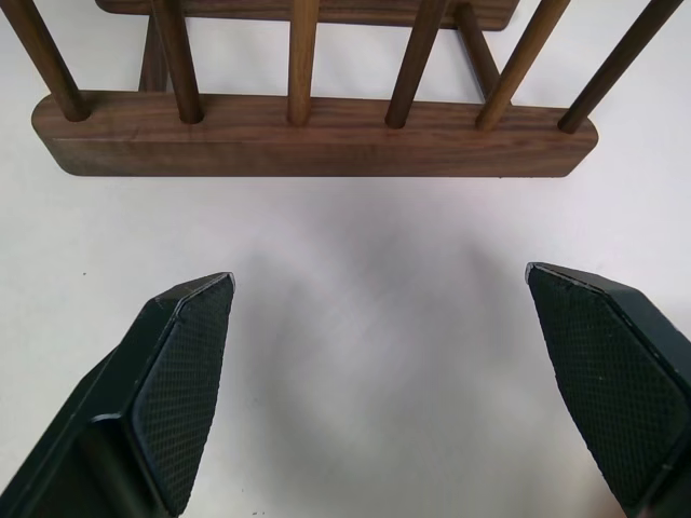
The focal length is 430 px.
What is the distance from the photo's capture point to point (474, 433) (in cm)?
12.7

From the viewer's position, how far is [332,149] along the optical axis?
0.153 meters

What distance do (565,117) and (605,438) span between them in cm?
13.1

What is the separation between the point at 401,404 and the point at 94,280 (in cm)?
10.4

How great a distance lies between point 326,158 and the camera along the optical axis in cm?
15.6

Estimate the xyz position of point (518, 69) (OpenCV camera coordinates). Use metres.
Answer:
(0.059, -0.062, 0.138)

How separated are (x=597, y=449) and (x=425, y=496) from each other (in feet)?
0.194

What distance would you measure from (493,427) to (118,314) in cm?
12.0

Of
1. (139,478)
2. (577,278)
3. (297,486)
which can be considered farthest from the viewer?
(297,486)

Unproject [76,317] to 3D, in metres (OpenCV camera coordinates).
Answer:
(-0.080, 0.018, 0.128)

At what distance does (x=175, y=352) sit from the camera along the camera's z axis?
0.068m

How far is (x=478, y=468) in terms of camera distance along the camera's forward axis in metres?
0.123

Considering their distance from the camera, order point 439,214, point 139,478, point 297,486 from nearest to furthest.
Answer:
point 139,478, point 297,486, point 439,214

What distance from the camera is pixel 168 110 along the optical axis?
145mm

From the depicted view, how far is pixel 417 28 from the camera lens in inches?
4.97

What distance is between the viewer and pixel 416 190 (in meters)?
0.167

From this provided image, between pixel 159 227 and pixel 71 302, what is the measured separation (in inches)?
1.40

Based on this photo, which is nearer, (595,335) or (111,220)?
(595,335)

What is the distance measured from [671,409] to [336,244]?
0.354ft

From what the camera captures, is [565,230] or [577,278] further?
[565,230]

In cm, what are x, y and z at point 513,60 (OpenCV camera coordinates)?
(5.7, -6.5, 13.9)

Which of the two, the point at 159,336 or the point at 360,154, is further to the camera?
the point at 360,154

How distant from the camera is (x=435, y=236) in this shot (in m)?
0.159
